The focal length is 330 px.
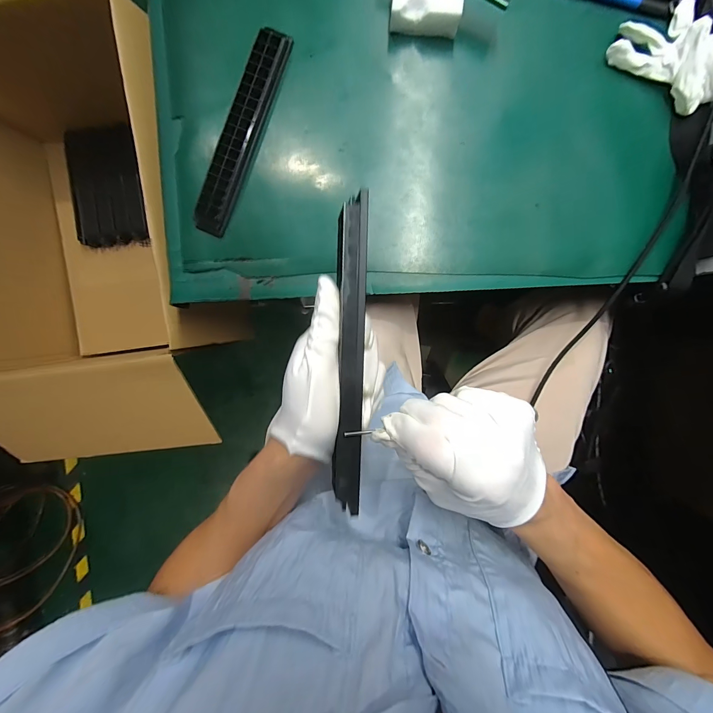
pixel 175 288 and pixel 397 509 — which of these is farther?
pixel 175 288

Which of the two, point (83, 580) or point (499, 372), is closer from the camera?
point (499, 372)

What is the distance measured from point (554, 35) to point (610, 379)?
0.794 metres

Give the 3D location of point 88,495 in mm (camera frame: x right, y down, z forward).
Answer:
(-1033, 537, 1278)

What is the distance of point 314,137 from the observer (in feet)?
1.283

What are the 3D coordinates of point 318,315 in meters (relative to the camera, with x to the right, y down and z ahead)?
(-0.026, -0.029, 0.232)

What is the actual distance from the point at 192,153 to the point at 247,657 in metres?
0.460

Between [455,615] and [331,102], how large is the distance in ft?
1.613

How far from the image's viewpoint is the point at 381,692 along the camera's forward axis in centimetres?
14.8

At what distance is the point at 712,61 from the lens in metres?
0.315

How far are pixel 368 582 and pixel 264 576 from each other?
0.062 metres

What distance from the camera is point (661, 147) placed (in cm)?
35.3

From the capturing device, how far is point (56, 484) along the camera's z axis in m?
1.168

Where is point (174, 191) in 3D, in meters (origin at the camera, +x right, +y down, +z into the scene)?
(-0.211, -0.191, 0.384)

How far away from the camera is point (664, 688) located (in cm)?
21.2

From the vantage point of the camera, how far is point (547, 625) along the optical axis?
0.635 ft

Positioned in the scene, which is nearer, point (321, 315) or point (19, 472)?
point (321, 315)

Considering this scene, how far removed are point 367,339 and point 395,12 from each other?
1.148ft

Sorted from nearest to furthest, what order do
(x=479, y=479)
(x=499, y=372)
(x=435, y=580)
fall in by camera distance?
(x=479, y=479) < (x=435, y=580) < (x=499, y=372)

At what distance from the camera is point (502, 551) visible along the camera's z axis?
0.902 ft

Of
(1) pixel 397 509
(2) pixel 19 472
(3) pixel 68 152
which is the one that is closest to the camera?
(1) pixel 397 509

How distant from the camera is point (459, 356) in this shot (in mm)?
1071

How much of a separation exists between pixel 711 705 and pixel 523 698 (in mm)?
135
